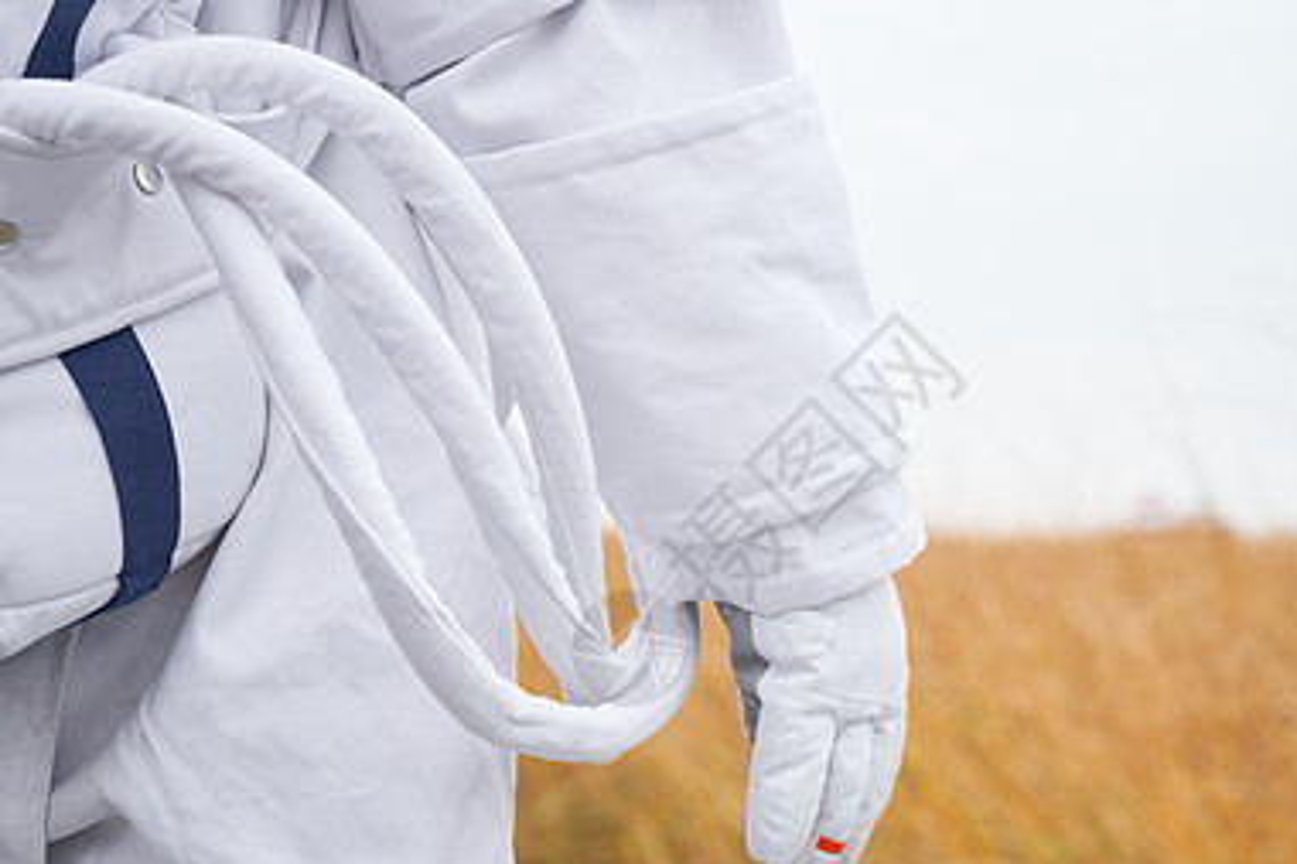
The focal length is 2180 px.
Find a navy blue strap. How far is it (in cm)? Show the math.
Pixel: (134, 455)
Edges: (114, 332), (158, 585)
Size in the image = √((158 - 114)² + (585 - 332)²) = 257 px
Actual size ≈ 12.3 cm
Depth = focal length × actual size / size in the image = 2180 × 12.3 / 257 = 104.3 cm
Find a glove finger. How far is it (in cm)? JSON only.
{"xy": [831, 817], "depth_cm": 126.4}
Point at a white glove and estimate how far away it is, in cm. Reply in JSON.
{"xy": [820, 729], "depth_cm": 122.8}
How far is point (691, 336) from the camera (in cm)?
115.1
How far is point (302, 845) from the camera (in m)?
1.104
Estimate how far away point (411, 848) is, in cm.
112.0
